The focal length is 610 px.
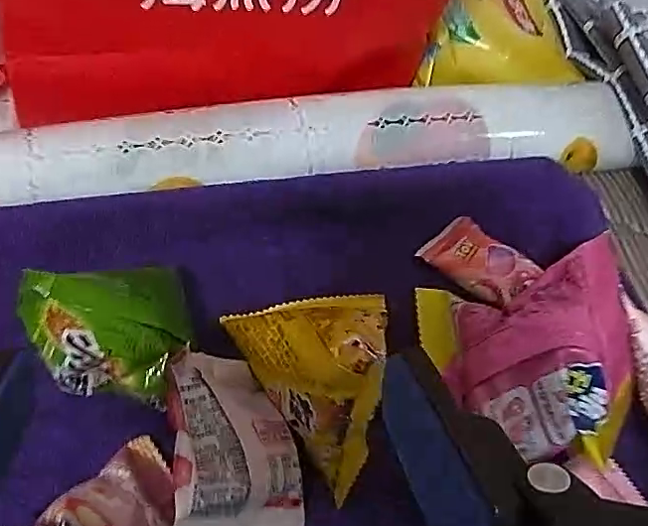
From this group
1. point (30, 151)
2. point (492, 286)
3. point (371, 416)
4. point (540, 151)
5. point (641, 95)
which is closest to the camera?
point (371, 416)

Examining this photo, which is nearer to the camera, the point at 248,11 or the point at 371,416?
the point at 371,416

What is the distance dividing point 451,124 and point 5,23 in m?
0.222

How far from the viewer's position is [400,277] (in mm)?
291

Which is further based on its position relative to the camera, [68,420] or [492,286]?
[492,286]

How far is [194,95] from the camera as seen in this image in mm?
292

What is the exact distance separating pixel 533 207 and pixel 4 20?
279mm

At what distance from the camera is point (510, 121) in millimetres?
321

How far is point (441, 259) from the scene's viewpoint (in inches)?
11.66

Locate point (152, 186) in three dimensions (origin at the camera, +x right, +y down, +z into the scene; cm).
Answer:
(-7.1, -3.2, 24.5)

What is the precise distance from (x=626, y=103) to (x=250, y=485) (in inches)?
13.14

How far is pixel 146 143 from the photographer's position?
0.808 ft

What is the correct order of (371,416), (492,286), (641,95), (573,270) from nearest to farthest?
(371,416) → (573,270) → (492,286) → (641,95)

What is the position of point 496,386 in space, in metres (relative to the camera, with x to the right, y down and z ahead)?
(0.067, 0.047, 0.225)

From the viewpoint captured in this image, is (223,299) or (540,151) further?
(540,151)

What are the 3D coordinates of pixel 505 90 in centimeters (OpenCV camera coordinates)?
(10.7, -9.5, 33.1)

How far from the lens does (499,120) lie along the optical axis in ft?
1.044

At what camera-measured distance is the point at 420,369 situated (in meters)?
0.109

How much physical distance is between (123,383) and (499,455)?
148 millimetres

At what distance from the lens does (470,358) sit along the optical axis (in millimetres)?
237

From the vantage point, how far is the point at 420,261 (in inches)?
11.73

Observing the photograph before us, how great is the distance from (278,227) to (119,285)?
9.4 cm

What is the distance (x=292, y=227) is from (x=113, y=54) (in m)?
0.117
